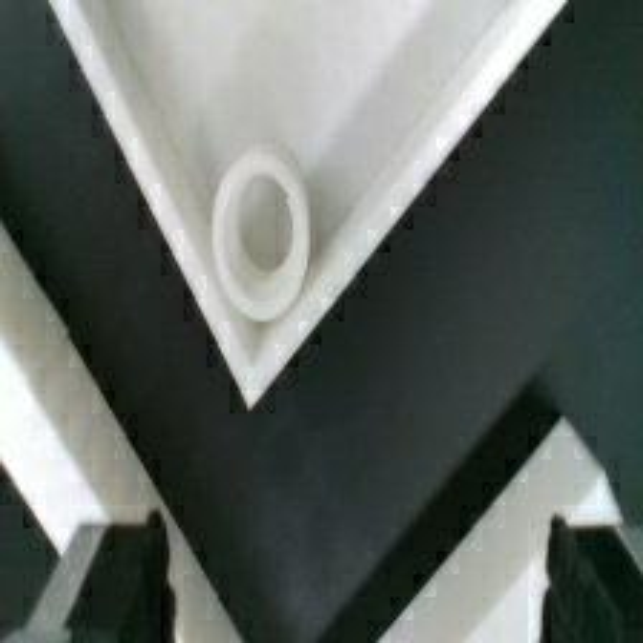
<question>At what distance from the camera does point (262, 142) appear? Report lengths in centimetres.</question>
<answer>17.2 cm</answer>
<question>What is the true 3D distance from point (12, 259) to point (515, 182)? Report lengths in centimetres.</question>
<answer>19.7 cm</answer>
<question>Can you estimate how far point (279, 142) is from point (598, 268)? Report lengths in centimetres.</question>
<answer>13.5 cm</answer>
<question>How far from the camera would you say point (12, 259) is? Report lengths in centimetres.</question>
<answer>17.5 cm</answer>
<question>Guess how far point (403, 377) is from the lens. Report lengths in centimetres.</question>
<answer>19.3 cm</answer>
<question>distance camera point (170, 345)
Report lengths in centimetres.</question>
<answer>18.7 cm</answer>
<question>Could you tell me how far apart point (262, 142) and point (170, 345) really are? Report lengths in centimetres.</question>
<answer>6.1 cm</answer>
